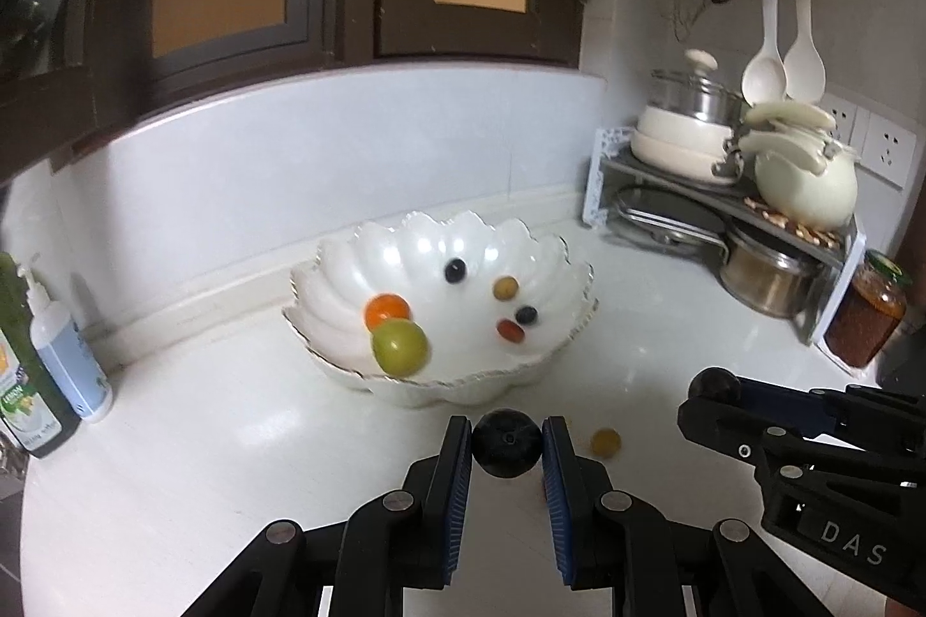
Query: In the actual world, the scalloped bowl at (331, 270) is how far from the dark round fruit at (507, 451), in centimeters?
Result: Approx. 34 centimeters.
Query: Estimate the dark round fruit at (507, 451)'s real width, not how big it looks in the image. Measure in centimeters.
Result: Approx. 2 centimeters.
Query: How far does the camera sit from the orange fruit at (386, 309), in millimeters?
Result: Approx. 351 millimeters.
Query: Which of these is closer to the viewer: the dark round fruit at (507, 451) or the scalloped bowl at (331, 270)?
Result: The dark round fruit.
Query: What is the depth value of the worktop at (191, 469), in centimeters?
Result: Approx. 23 centimeters.
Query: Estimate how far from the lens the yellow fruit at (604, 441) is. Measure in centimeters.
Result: Approx. 28 centimeters.
